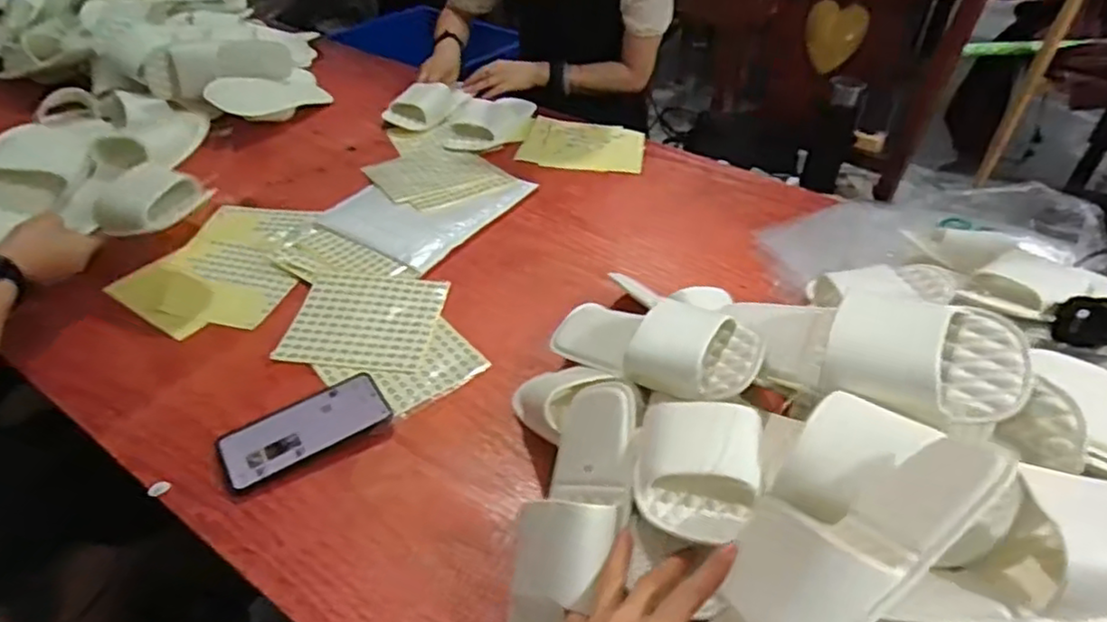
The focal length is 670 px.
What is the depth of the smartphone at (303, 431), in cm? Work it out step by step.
Edges: (223, 470), (380, 392)
Real size parallel to the image plane ≈ 17.8 cm
Size in the image = √((380 - 223)² + (470 - 392)²) = 175 px
Depth = focal length × real size / size in the image = 670 × 17.8 / 175 = 68.1 cm
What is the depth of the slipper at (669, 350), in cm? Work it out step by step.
Edges: (568, 313), (756, 376)
Real size parallel to the image plane ≈ 20.1 cm
Size in the image = √((756 - 568)² + (376 - 313)²) = 198 px
Depth = focal length × real size / size in the image = 670 × 20.1 / 198 = 68.0 cm
